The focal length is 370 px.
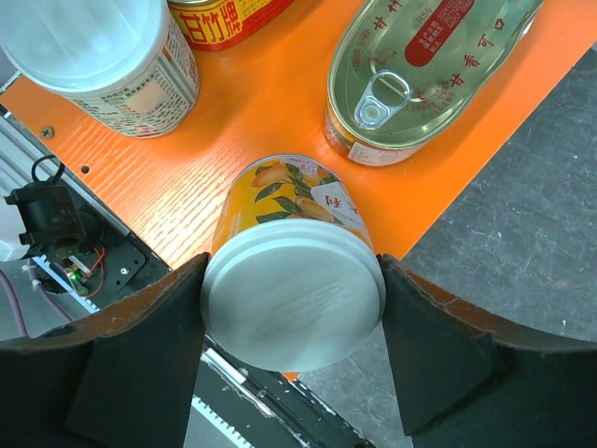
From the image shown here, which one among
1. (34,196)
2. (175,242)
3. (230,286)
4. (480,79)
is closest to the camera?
(230,286)

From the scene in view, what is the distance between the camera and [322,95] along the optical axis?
0.21 meters

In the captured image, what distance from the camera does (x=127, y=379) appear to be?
74 millimetres

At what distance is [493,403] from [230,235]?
3.44 inches

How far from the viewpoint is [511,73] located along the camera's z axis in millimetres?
215

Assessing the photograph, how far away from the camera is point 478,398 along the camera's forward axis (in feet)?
0.22

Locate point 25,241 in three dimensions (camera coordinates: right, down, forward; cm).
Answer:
(-29.7, 1.8, 39.2)

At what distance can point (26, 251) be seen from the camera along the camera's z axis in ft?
1.33

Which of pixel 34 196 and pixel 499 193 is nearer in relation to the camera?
pixel 34 196

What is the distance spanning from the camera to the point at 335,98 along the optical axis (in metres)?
0.17

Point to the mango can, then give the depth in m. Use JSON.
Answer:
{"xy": [291, 281], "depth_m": 0.117}

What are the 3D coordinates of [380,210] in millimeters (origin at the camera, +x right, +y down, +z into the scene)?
(47, -8, 208)

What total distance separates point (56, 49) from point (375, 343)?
51.1 centimetres

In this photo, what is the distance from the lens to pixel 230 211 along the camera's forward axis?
14.7 cm

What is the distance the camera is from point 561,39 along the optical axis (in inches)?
8.56

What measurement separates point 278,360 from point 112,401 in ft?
0.24

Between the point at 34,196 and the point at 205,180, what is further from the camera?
the point at 34,196

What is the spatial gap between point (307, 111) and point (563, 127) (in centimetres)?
55.6
